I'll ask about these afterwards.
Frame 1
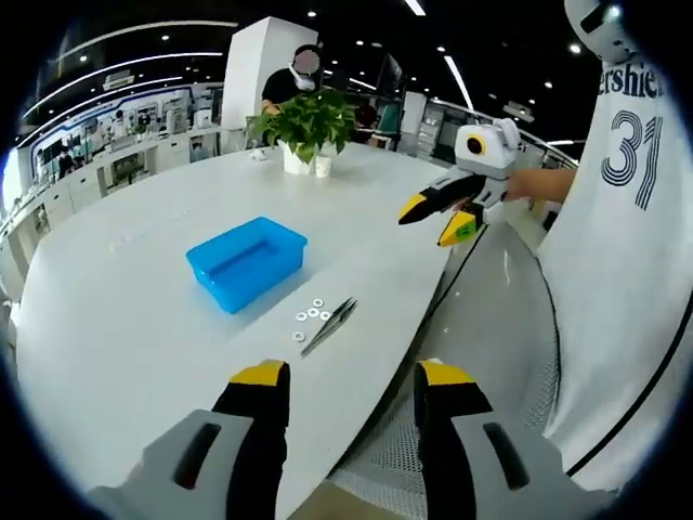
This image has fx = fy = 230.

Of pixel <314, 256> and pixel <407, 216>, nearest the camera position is pixel <407, 216>.
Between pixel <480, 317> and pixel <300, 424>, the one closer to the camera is pixel <300, 424>.
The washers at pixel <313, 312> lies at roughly thirty-one centimetres from the camera.
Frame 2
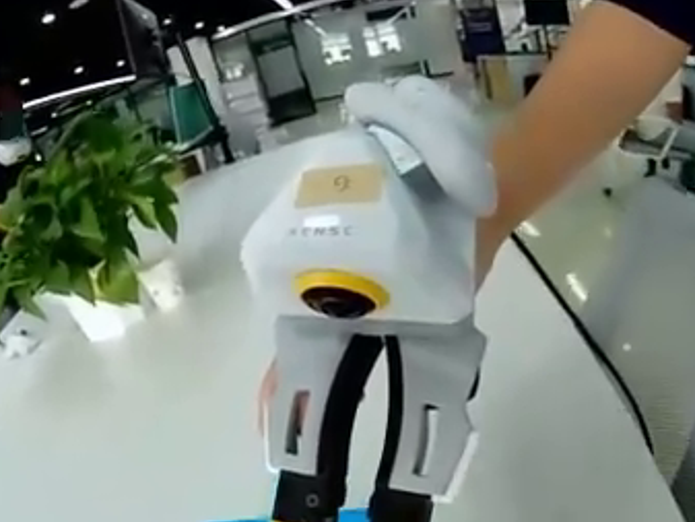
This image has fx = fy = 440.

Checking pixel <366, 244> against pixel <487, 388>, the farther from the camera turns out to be pixel <487, 388>.
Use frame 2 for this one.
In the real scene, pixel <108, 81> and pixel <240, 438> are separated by five hundred eighty-one centimetres, point to point.
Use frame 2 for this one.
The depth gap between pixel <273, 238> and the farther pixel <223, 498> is nineteen centimetres.
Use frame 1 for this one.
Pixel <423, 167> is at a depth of one hundred forty centimetres.
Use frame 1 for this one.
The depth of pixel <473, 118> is four hundred thirty-three centimetres.
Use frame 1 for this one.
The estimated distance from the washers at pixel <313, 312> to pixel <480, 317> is twenty-three centimetres.
